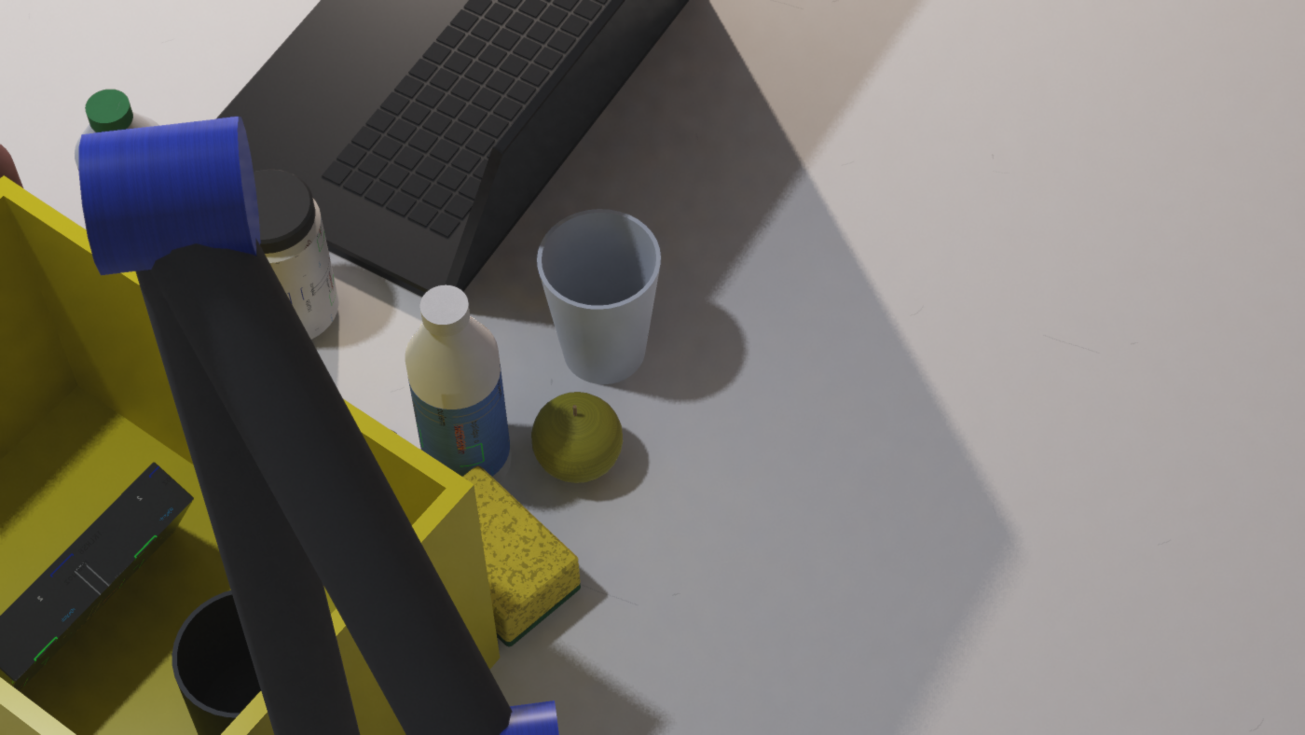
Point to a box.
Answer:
(89, 574)

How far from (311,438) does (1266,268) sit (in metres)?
1.010

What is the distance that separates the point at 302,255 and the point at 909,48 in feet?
1.688

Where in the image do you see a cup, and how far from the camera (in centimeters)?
(598, 276), 168.2 centimeters

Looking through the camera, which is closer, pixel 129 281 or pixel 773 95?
pixel 129 281

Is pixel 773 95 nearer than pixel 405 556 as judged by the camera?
No

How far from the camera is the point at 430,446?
5.248 ft

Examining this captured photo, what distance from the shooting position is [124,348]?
157.1cm

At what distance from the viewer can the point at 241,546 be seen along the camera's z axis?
1050 millimetres

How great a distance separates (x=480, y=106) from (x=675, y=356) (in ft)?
0.859

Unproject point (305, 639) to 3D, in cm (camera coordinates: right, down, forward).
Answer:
(-16.0, 12.5, 111.6)

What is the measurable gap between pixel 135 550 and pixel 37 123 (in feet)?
1.463

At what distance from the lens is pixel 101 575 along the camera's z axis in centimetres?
151.3

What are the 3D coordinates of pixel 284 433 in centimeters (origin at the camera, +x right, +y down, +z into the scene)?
(-13.7, 2.4, 90.1)

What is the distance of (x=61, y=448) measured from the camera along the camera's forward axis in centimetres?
166.3

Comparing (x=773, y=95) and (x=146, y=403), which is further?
(x=773, y=95)

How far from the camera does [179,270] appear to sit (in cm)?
88.9

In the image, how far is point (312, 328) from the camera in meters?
1.697

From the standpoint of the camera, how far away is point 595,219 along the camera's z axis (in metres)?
1.639
